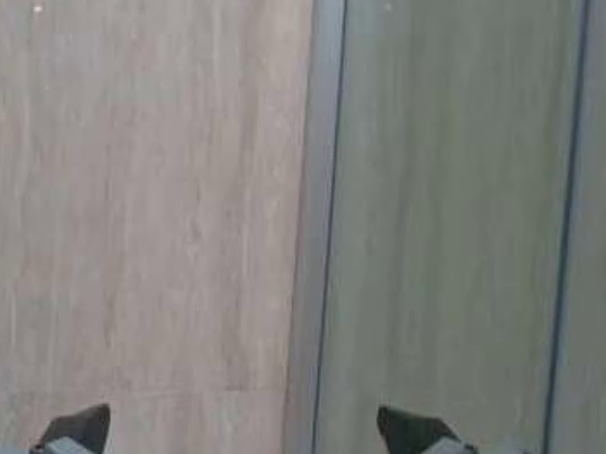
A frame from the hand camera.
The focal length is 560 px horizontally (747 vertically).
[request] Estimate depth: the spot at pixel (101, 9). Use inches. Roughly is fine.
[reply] Approx. 26 in
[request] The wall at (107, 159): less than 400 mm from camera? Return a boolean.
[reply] False
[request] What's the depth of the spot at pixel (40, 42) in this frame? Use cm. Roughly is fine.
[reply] Approx. 63 cm
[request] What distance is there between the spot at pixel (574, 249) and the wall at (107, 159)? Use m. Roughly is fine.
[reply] Approx. 0.50 m
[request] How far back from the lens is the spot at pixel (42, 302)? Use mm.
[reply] Approx. 643 mm
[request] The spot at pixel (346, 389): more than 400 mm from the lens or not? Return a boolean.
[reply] True
